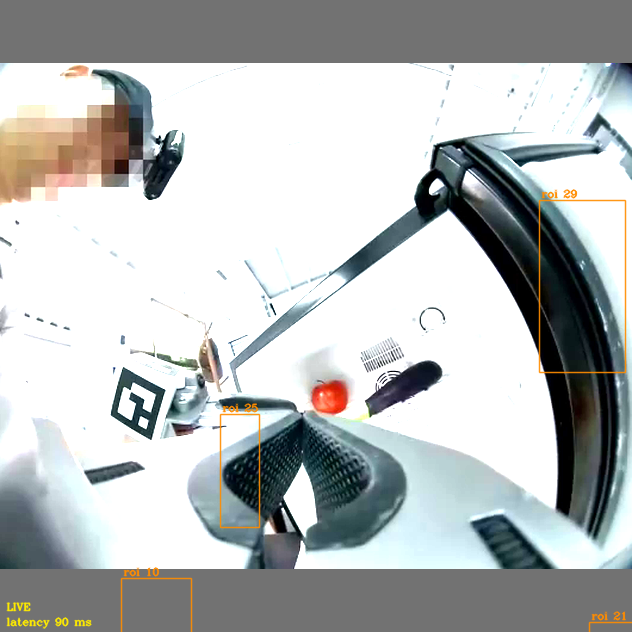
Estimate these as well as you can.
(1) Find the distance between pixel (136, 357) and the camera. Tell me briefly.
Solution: Roughly 13.1 cm from the viewpoint.
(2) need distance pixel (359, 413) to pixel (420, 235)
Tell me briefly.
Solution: My estimate is 23.6 cm.
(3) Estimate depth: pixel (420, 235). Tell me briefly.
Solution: Looks like 13.5 cm.
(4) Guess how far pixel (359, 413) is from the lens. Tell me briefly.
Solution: I'd estimate 24.1 cm.
